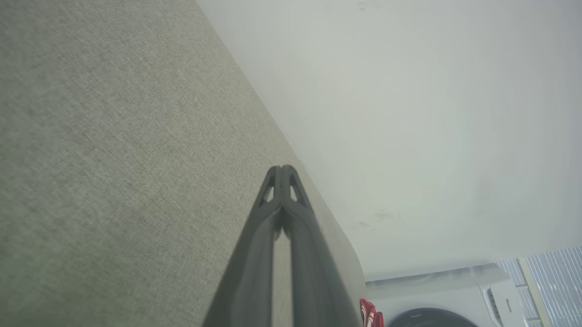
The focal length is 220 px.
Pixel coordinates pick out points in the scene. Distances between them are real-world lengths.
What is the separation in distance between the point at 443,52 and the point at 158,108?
0.629 metres

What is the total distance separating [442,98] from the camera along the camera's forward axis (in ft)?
1.957

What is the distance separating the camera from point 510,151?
0.670m

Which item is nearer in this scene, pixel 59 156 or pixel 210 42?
pixel 59 156

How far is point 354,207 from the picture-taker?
2.872ft

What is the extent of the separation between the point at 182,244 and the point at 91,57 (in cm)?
15.3

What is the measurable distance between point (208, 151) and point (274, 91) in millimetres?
441

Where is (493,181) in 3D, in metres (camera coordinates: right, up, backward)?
(0.697, -0.089, -0.743)

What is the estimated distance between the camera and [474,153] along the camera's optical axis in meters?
0.687

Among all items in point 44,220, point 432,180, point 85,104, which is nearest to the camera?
point 44,220

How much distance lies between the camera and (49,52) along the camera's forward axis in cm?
13.1

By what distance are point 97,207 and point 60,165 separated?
0.031 m

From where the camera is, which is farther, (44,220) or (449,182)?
(449,182)

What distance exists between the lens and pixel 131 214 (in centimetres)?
14.6

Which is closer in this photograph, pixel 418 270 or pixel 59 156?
pixel 59 156

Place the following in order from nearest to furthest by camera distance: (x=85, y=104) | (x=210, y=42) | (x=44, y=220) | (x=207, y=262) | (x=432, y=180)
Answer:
(x=44, y=220), (x=85, y=104), (x=207, y=262), (x=210, y=42), (x=432, y=180)

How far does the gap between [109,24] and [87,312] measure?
20.6 cm

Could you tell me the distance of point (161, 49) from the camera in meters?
0.218

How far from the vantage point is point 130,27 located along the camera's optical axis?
0.634ft

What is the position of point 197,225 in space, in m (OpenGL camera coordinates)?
(-0.079, -0.059, -0.187)

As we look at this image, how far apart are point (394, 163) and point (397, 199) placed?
0.580ft

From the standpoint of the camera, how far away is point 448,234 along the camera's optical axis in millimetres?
924

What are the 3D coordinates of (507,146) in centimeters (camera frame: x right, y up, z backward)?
(66.7, 3.0, -66.1)
